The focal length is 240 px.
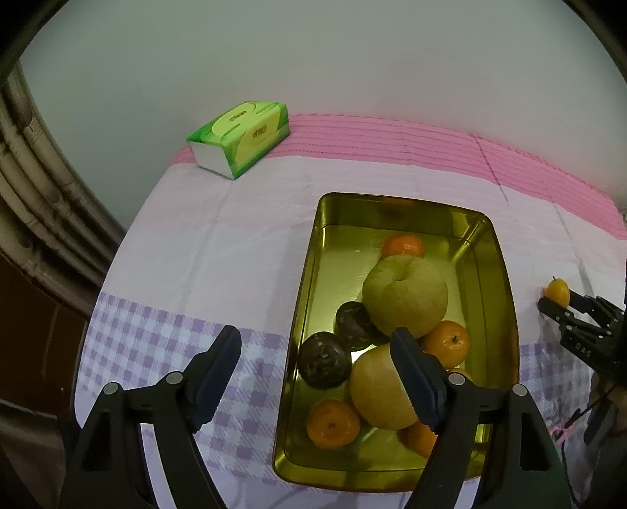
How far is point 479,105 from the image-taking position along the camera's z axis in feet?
0.957

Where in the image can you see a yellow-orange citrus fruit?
[557,292]

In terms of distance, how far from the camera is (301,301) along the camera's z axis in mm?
180

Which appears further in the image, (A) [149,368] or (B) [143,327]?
(B) [143,327]

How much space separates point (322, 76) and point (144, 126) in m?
0.437

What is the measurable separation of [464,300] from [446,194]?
14.9 cm

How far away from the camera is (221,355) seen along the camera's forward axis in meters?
0.081

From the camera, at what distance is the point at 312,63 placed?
0.983 feet

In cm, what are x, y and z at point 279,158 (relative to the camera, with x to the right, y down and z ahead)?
(-5.2, -15.6, 32.6)

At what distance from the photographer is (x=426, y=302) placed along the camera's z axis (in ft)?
0.475

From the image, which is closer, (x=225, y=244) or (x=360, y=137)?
(x=225, y=244)

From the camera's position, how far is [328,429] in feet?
0.449

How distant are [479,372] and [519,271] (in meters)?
0.139

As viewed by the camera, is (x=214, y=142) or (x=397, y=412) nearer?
(x=397, y=412)

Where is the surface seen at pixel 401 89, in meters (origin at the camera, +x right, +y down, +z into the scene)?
(0.151, -0.305, 0.317)

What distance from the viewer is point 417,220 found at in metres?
0.226

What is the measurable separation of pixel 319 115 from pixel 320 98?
0.111ft

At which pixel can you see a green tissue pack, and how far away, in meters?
(241, 137), 0.276 meters

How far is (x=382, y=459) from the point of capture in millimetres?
142

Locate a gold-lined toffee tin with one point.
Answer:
(310, 274)
